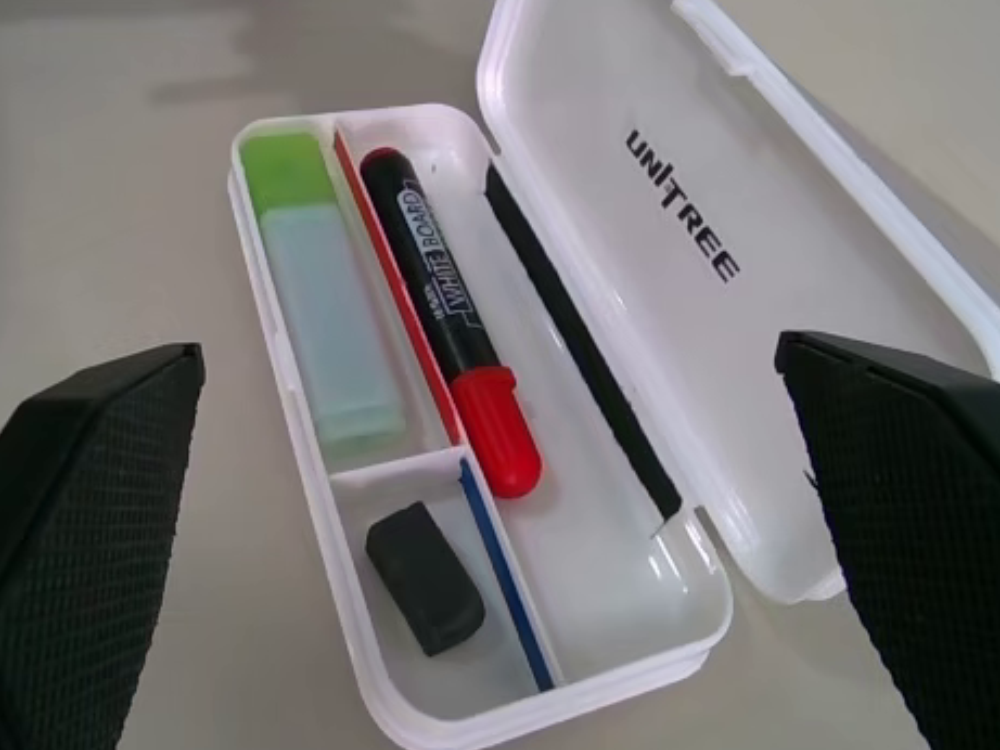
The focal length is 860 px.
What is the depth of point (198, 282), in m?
0.275
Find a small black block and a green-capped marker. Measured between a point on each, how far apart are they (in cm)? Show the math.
Small black block: at (424, 577), depth: about 20.8 cm
Green-capped marker: at (319, 287), depth: about 27.1 cm
Gap in the image plane: about 7.8 cm
Depth gap = 27.1 - 20.8 = 6.3 cm
Total distance = sqrt(gap in the image plane^2 + depth gap^2) = sqrt(7.8^2 + 6.3^2) = 10.0 cm
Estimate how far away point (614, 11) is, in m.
0.242
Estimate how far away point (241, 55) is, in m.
0.352
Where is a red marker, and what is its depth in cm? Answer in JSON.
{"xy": [447, 315], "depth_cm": 25.5}
